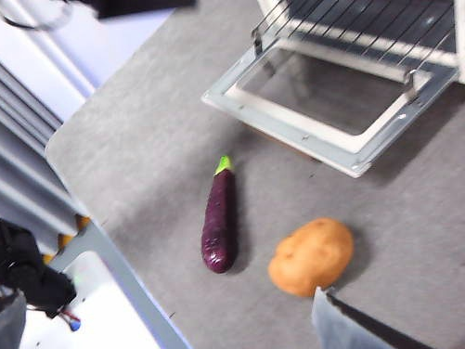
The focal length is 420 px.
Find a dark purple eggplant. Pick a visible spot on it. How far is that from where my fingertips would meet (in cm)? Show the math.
Where the fingertips would meet: at (174, 302), depth: about 13.4 cm
Dark purple eggplant: at (218, 239), depth: about 50.1 cm
Forward = object depth - fingertip depth = 50.1 - 13.4 = 36.7 cm
Right of the fingertips: about 5.2 cm
Down from the fingertips: about -0.5 cm
Straight-line distance = sqrt(forward^2 + right^2 + down^2) = sqrt(36.7^2 + 5.2^2 + (-0.5)^2) = 37.1 cm
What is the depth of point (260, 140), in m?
0.60
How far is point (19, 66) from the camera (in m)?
1.44
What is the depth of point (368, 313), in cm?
41.3
